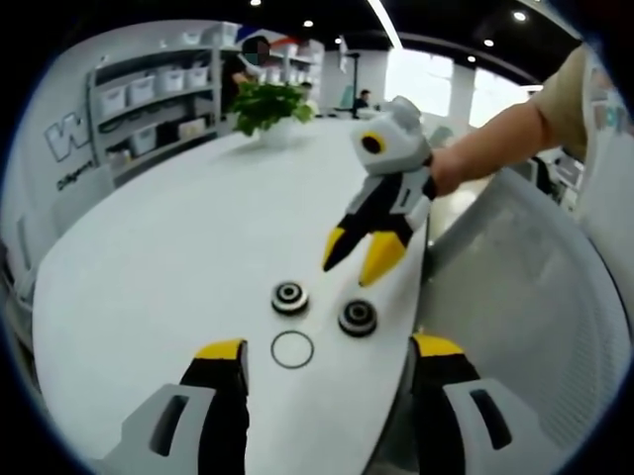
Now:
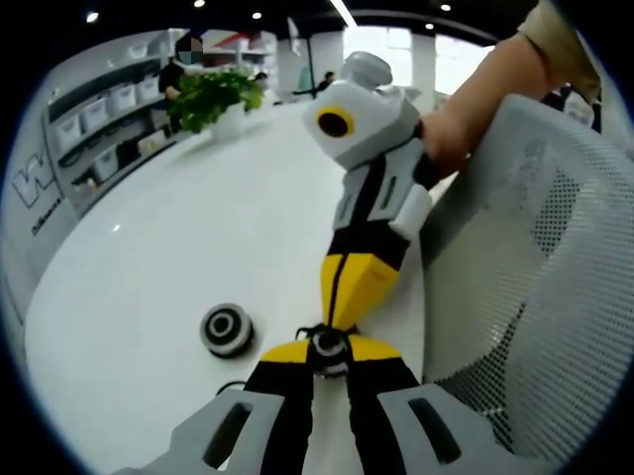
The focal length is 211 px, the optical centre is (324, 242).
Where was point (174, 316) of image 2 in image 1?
[243, 283]
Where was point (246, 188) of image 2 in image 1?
[299, 199]
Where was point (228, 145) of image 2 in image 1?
[277, 154]
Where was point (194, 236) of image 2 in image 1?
[258, 228]
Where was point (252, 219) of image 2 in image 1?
[306, 225]
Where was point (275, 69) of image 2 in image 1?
[319, 79]
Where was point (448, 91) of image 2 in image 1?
[481, 126]
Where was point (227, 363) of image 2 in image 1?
[287, 317]
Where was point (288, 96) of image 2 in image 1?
[329, 110]
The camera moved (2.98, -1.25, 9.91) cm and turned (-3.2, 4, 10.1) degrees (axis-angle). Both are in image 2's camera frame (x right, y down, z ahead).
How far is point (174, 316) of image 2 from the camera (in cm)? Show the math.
Same point in image 1: (243, 283)
Lens distortion: too large to triangulate
Depth ≈ 15.7 cm
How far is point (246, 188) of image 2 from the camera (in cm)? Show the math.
Same point in image 1: (299, 199)
Lens distortion: too large to triangulate
Depth ≈ 32.5 cm
